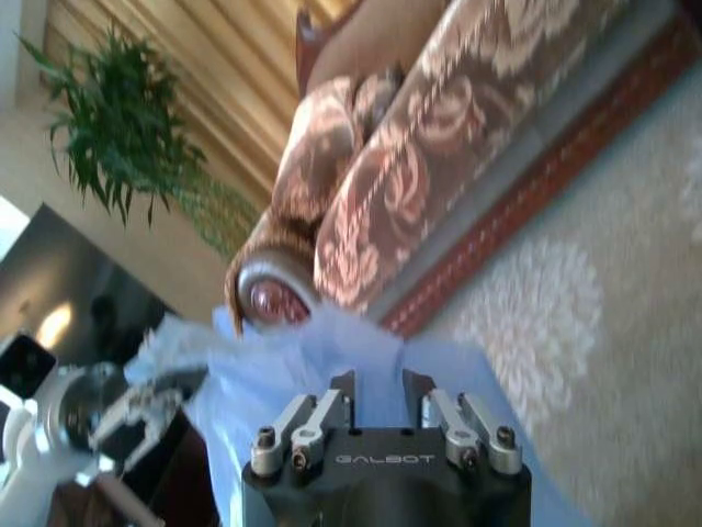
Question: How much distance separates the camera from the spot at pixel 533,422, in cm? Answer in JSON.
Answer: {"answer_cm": 72.1}

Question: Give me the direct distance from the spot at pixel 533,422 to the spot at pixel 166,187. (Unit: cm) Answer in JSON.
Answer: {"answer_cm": 202.7}

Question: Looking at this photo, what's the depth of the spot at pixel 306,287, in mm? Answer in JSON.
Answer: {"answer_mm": 1143}

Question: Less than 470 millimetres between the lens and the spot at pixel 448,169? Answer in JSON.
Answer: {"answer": false}

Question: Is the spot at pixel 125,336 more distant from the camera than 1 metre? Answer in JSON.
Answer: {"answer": true}

